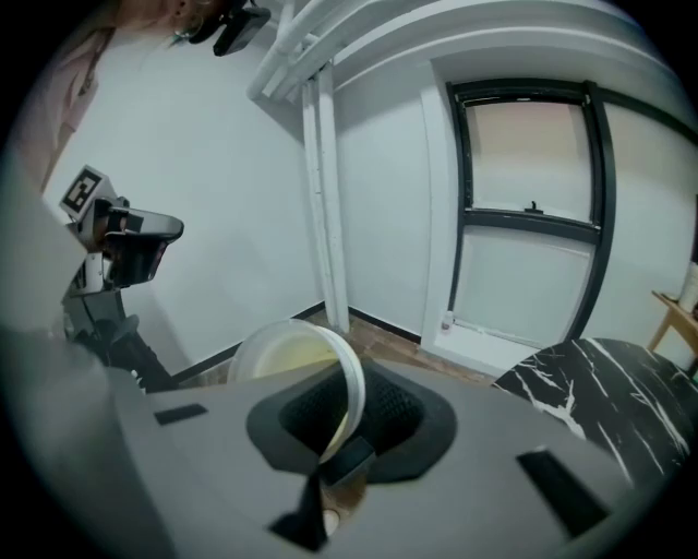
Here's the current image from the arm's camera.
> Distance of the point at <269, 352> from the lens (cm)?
11.5 centimeters.
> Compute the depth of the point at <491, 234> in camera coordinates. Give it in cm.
83.1 centimeters.
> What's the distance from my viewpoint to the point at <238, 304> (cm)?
107.7 centimeters.
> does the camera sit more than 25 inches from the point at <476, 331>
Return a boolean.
True
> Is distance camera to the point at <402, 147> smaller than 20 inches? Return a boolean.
False
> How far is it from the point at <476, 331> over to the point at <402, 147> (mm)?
1304 millimeters.
